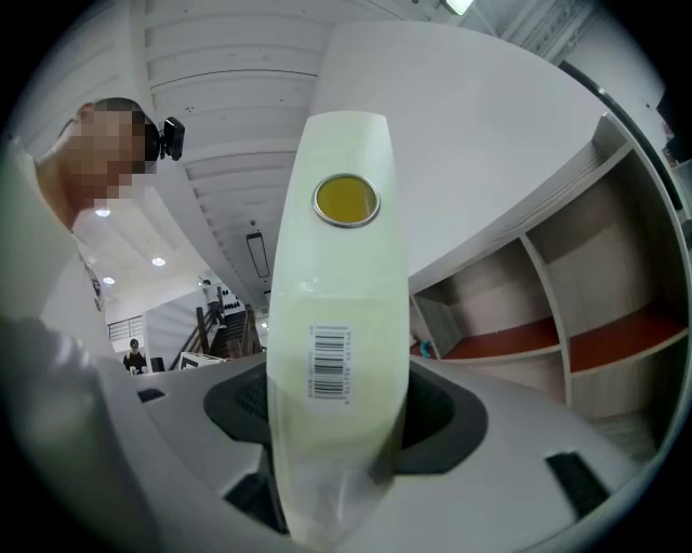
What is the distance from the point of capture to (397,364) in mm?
77

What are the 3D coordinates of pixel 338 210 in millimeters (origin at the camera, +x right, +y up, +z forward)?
(-4, 37, 93)

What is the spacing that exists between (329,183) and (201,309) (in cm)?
605.6

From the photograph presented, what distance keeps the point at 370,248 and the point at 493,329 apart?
0.518 meters

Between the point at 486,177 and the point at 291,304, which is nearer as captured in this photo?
the point at 291,304

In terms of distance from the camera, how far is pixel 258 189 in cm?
170.3

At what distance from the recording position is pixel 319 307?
82 millimetres

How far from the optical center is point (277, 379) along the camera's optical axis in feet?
0.242

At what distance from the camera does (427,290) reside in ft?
1.570

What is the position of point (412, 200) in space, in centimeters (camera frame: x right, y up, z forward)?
(23.1, 25.2, 52.0)

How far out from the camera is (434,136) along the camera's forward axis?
37.2cm

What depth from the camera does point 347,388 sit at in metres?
0.073

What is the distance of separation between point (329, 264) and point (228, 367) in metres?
0.074

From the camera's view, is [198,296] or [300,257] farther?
[198,296]

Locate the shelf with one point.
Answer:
(606, 282)

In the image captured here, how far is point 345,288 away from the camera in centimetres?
8.5

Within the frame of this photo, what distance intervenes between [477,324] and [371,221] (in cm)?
52.7

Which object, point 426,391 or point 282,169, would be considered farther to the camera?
point 282,169
